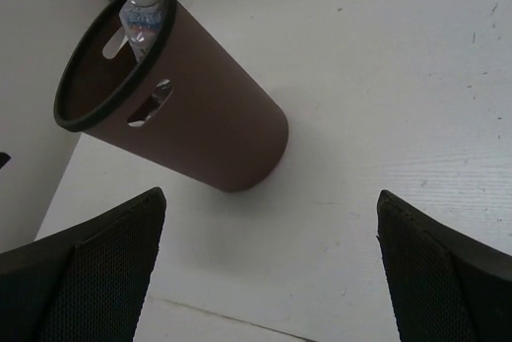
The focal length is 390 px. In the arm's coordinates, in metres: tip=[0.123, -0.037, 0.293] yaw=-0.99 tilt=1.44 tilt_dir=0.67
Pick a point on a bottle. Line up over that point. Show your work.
Bottle: pixel (142, 12)
Spot straight below the gripper: (449, 303)
Gap right in the image ≈ -0.195 m
Gap up in the image ≈ 0.267 m
Image right, in the arm's axes = (cos(yaw), sin(yaw)) = (cos(-0.99), sin(-0.99)) = (0.549, -0.836)
Image up, in the arm's axes = (-sin(yaw), cos(yaw)) = (0.836, 0.549)
Move = gap right × image right + gap up × image up = -0.195 × (0.549, -0.836) + 0.267 × (0.836, 0.549) = (0.116, 0.310) m
New position = tip + move = (0.123, -0.037) + (0.116, 0.310) = (0.239, 0.273) m
Distance to move = √(0.116² + 0.310²) = 0.331 m
Lined up to begin with (within 0.02 m)? 0.331 ≥ 0.02, so no
